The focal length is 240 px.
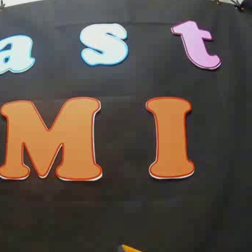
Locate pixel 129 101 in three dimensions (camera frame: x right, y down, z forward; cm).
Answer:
(1.6, -10.6, 89.2)

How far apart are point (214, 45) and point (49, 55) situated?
29.82 inches

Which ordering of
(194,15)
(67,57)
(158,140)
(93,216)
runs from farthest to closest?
(194,15), (67,57), (158,140), (93,216)

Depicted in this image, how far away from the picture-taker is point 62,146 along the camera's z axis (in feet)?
2.67

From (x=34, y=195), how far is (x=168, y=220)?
19.01 inches

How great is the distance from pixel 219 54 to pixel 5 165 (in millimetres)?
1060

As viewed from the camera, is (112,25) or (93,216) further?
(112,25)

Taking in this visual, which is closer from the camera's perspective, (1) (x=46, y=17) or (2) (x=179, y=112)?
(2) (x=179, y=112)

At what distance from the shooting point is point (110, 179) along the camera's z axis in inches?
31.01

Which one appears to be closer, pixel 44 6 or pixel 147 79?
pixel 147 79

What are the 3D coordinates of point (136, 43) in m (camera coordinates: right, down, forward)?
(0.063, -0.411, 0.996)

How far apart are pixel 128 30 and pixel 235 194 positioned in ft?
2.94

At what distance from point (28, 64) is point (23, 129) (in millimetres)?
346

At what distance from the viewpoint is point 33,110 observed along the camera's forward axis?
859mm

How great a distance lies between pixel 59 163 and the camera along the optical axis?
797 mm

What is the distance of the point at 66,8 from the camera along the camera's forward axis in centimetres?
108.7

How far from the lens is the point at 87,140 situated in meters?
0.82

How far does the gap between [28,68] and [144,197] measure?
2.479 ft

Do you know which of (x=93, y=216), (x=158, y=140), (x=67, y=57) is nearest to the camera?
(x=93, y=216)

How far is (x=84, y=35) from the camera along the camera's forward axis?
101.0cm

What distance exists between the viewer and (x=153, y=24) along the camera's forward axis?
3.432ft

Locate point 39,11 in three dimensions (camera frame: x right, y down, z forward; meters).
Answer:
(-0.406, -0.722, 1.082)

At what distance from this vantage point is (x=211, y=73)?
0.96 meters
